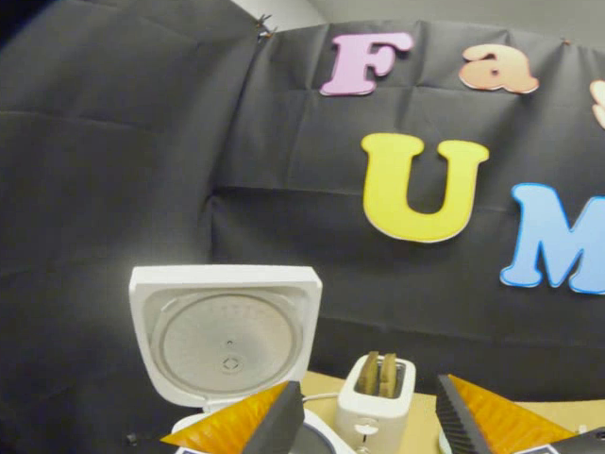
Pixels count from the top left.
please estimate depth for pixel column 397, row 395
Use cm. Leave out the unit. 50.2
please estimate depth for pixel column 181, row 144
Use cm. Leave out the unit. 95.7
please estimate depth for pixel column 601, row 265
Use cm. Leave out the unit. 52.7
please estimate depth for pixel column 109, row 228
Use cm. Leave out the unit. 76.7
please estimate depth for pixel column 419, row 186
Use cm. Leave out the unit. 82.6
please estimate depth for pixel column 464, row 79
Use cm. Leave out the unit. 78.5
